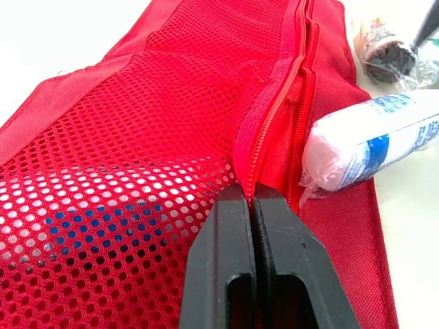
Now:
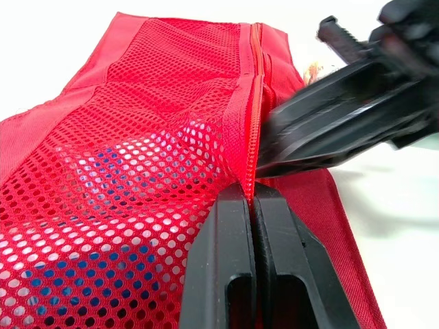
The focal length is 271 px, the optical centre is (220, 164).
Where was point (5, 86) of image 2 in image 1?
[93, 45]
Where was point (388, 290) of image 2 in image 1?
out of view
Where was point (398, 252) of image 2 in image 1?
out of view
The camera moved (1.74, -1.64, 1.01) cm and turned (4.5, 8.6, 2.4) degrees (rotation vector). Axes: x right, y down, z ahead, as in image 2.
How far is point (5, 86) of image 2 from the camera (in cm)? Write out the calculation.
In image 1: (93, 45)
Lens distortion: small
Without the rotation = (93, 45) rotated by (-4.5, -8.6, -2.4) degrees = (39, 67)
Parallax in x = 39 - 5 = 34 px
Pixels from centre = 39 - 220 = -181 px
Depth = (focal length × move right - pixels from centre × move ahead) / parallax = (271 × 1.74 - (-181) × 1.01) / 34 = (471.54 - (-182.81)) / 34 = 654.35 / 34 = 19.2 cm
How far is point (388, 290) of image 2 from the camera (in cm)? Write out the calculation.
In image 1: out of view, so can't triangulate
Depth ≈ 10.9 cm
